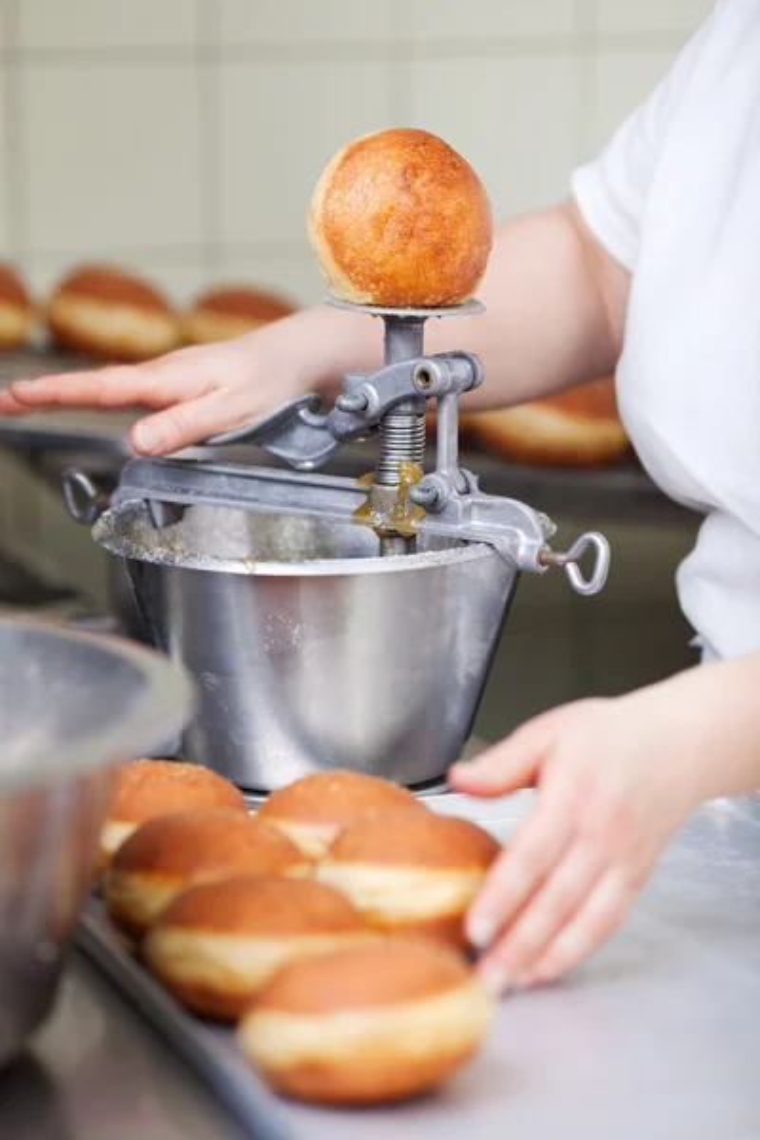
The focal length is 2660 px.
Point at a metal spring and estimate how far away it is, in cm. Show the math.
Location: (399, 445)
Endpoints: (384, 485), (413, 413)
Span in pixels = sqrt((413 - 384)^2 + (485 - 413)^2) = 78 px
True span ≈ 3.9 cm
Depth = focal length * true span / span in pixels = 2660 * 3.9 / 78 = 133.0 cm
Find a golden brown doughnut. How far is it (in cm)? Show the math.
Location: (367, 1023)
Endpoints: (242, 1045), (487, 1000)
Span in pixels = sqrt((487 - 242)^2 + (1045 - 1000)^2) = 249 px
True span ≈ 9.1 cm
Depth = focal length * true span / span in pixels = 2660 * 9.1 / 249 = 97.2 cm
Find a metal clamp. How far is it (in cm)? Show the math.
Location: (576, 557)
Endpoints: (538, 559), (608, 565)
Span in pixels = sqrt((608 - 538)^2 + (565 - 559)^2) = 70 px
True span ≈ 3.3 cm
Depth = focal length * true span / span in pixels = 2660 * 3.3 / 70 = 125.4 cm
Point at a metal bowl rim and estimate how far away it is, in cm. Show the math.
Location: (278, 569)
Endpoints: (95, 538), (498, 557)
Span in pixels = sqrt((498 - 95)^2 + (557 - 538)^2) = 403 px
True span ≈ 19.4 cm
Depth = focal length * true span / span in pixels = 2660 * 19.4 / 403 = 128.0 cm
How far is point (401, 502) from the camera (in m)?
1.32
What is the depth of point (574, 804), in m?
1.04
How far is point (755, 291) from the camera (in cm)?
144.7
